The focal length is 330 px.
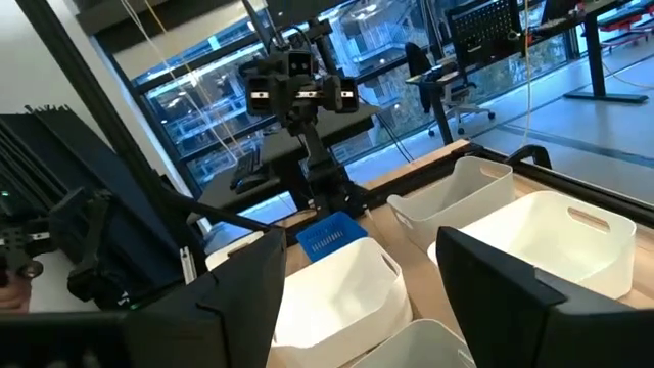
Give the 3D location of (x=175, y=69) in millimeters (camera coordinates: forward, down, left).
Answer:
(3449, -1207, 1660)

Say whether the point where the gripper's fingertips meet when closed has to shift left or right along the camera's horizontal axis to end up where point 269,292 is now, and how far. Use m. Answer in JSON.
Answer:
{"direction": "left", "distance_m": 0.027}

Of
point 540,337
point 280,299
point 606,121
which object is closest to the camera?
point 540,337

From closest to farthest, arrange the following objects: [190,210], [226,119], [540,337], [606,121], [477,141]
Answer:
[540,337], [190,210], [606,121], [477,141], [226,119]

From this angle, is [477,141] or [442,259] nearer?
[442,259]

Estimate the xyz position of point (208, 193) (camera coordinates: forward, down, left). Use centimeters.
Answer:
(138.9, 3.9, 52.3)

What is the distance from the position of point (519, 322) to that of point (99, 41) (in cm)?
426.2

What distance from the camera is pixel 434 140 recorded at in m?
3.49

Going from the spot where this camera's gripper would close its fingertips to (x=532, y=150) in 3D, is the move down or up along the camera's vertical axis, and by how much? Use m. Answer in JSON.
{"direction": "up", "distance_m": 0.088}

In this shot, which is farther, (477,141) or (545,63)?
(545,63)

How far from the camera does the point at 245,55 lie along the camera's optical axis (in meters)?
3.47

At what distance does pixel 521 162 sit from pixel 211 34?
345.0 cm

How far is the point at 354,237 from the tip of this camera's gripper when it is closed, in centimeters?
57.2

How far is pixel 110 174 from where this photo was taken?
2.91 m

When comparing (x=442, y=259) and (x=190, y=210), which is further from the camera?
(x=190, y=210)

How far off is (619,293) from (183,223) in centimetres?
77.3

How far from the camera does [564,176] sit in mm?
586

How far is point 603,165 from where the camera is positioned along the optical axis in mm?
2112

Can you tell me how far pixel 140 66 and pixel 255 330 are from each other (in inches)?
160.00

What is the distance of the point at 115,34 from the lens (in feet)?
10.73

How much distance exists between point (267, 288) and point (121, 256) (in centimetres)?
296.6

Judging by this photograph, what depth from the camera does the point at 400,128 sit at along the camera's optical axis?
3728 mm

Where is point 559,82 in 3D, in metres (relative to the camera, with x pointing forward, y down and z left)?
(3.560, -1.106, -2.445)

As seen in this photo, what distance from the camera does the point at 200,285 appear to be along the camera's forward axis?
0.07 metres

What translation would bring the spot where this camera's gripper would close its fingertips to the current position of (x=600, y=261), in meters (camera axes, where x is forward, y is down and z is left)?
(0.294, 0.076, -0.317)

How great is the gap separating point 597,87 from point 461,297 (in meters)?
3.83

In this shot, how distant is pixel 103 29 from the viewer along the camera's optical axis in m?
3.25
